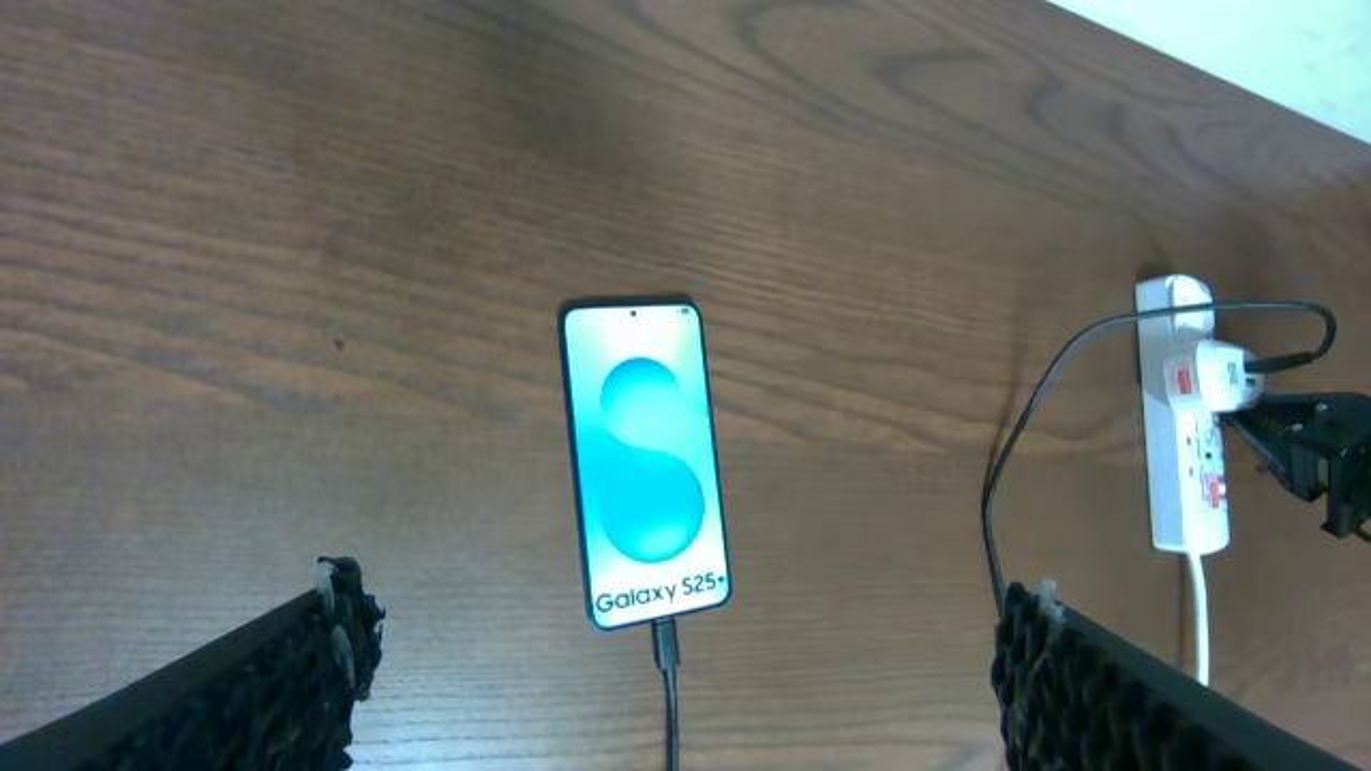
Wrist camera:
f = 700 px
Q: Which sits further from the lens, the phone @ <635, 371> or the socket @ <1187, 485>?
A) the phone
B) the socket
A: B
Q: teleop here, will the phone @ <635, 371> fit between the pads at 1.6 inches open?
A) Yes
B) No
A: B
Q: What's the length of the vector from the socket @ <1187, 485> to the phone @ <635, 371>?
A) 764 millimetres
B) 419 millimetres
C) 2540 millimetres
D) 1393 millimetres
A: B
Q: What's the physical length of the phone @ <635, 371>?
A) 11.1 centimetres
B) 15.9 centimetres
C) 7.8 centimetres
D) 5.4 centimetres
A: B
